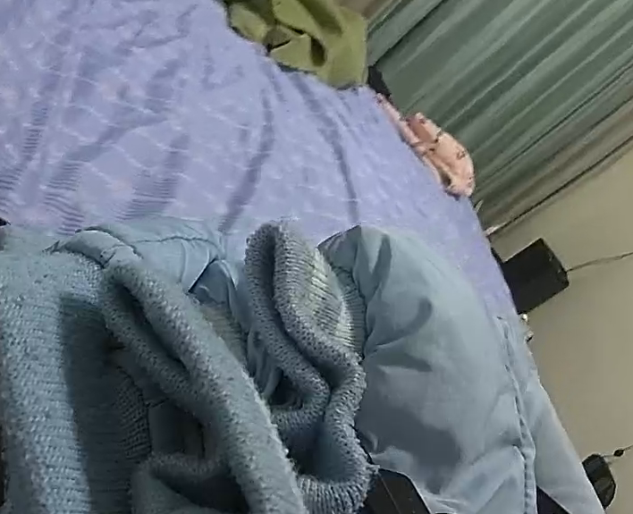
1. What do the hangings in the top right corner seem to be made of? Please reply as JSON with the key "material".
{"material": "fabric"}
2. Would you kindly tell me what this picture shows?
A light blue garment with knitted parts lies in front of a surface covered with a patterned purple cloth, with green and pink fabric items farther back and greenish curtains behind.
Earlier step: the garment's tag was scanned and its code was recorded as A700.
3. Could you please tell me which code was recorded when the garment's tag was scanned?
A700
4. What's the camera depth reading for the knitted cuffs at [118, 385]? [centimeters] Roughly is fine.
8cm
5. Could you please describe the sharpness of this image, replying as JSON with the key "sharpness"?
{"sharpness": "somewhat soft"}
